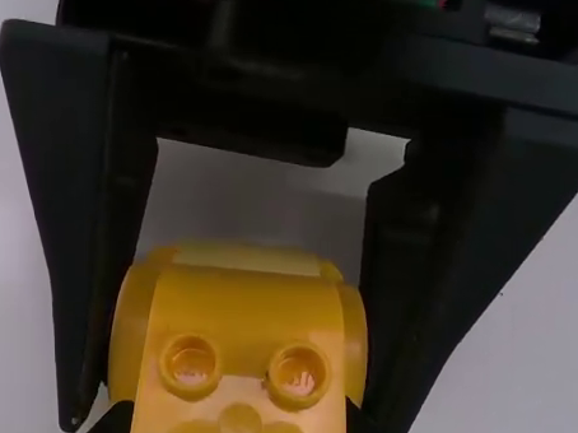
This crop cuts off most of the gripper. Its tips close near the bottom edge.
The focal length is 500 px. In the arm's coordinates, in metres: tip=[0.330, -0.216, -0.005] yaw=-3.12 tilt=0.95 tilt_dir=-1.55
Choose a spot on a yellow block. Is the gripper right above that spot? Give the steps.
Yellow block: pixel (239, 355)
Where the gripper would land: (231, 425)
Error right in the image ≈ 0.001 m
Error up in the image ≈ 0.008 m
Image right, in the arm's axes = (cos(yaw), sin(yaw)) = (cos(-3.12), sin(-3.12)) = (-1.000, -0.022)
Image up, in the arm's axes = (-sin(yaw), cos(yaw)) = (0.022, -1.000)
Move = error right × image right + error up × image up = 0.001 × (-1.000, -0.022) + 0.008 × (0.022, -1.000) = (-0.001, -0.008) m
Goal = tip + move = (0.330, -0.216) + (-0.001, -0.008) = (0.329, -0.224) m
Distance to move = √((-0.001)² + (-0.008)²) = 0.008 m
Lined up (within 0.02 m)? 0.008 < 0.02, so yes
